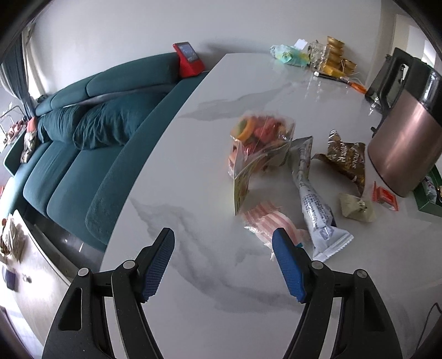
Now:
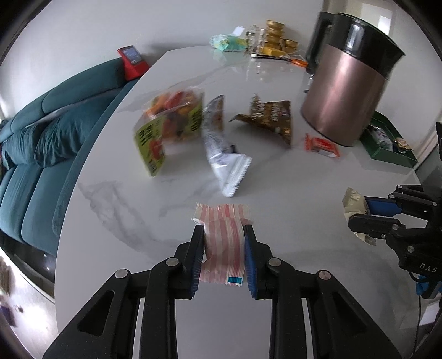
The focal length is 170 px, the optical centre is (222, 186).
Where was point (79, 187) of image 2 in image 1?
[133, 203]
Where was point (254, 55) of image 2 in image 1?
[317, 74]
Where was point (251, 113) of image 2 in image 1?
[331, 154]
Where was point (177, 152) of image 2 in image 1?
[259, 188]
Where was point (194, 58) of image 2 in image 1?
[257, 67]
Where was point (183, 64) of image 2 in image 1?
[247, 73]
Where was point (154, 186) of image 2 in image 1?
[232, 224]
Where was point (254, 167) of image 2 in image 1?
hidden
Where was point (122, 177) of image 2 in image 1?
[191, 205]
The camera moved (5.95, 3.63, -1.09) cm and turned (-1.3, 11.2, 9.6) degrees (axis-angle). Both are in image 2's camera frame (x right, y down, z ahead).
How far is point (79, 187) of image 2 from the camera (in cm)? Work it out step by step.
In image 1: (133, 203)
Lens distortion: too large to triangulate
Estimated depth ≈ 17.4 cm
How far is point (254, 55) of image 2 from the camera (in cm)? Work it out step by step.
In image 1: (317, 74)
Lens distortion: too large to triangulate
Estimated depth ≈ 52.9 cm
